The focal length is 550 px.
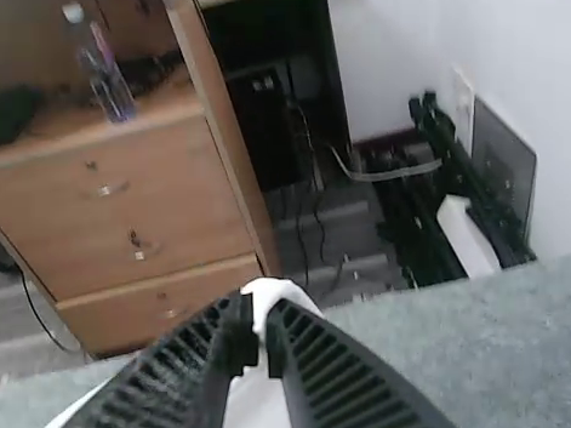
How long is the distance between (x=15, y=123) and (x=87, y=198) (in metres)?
0.220

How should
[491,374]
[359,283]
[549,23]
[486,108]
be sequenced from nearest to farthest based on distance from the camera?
[491,374], [549,23], [486,108], [359,283]

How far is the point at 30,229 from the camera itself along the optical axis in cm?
120.1

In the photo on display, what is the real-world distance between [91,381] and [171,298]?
892 millimetres

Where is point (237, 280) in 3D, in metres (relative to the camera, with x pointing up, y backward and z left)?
(-0.160, -1.323, 0.116)

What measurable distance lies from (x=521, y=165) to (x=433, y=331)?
68.6 cm

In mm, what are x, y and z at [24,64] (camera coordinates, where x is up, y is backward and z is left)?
(326, -1218, 569)

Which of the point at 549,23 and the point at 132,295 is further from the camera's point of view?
the point at 132,295

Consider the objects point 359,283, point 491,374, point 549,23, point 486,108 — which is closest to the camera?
point 491,374

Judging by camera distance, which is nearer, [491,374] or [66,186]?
[491,374]

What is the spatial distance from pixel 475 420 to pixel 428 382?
1.60 inches

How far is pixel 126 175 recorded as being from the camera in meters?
1.133

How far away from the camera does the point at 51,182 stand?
1131 millimetres

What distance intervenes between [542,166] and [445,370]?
64.8 centimetres

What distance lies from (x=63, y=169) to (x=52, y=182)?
0.044m

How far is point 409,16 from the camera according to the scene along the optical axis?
1.295m

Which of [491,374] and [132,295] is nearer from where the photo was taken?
[491,374]

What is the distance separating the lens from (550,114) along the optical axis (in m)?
0.864

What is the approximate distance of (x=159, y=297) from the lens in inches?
52.75

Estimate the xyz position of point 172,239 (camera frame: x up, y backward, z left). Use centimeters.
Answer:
(-5.8, -125.1, 25.5)

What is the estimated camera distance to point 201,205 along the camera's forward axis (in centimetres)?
119.1

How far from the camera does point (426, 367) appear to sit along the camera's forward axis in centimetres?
40.6

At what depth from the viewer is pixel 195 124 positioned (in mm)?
1063
